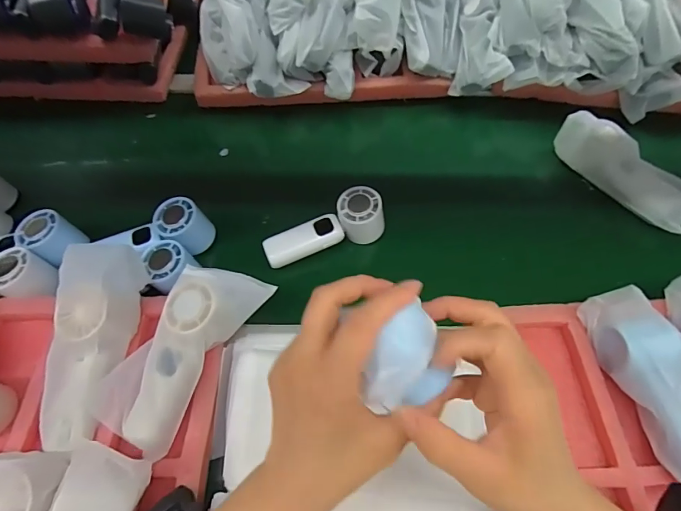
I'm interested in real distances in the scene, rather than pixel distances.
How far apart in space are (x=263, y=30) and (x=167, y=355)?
1.693 ft

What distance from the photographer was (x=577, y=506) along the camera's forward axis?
0.217 m

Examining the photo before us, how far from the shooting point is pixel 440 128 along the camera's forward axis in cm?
73.0

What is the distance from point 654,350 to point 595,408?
0.257 feet

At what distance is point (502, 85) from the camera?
63.4 centimetres

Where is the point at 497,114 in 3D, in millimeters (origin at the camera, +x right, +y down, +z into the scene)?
(270, -243, 691)

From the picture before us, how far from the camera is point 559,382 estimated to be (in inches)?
16.68

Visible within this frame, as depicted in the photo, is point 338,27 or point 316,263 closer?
point 316,263

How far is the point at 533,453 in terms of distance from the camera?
0.684 feet

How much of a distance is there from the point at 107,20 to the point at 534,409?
705 millimetres

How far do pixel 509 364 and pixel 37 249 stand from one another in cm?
51.5

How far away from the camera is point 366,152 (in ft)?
2.531

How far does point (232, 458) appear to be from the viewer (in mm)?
371

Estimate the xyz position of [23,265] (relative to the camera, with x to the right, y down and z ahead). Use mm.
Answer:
(-356, 11, 452)

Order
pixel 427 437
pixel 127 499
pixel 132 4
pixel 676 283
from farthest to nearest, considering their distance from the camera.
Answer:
1. pixel 132 4
2. pixel 676 283
3. pixel 127 499
4. pixel 427 437

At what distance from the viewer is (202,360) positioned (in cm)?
38.6

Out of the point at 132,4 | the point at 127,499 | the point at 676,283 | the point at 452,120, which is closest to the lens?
the point at 127,499

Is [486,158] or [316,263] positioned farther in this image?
[486,158]

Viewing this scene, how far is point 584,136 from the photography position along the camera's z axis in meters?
0.556

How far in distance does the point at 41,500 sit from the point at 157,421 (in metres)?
0.095

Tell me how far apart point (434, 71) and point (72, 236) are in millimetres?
562

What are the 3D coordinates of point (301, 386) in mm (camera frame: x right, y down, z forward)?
(-23, 75, 231)

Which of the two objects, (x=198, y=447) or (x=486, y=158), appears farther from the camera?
(x=486, y=158)
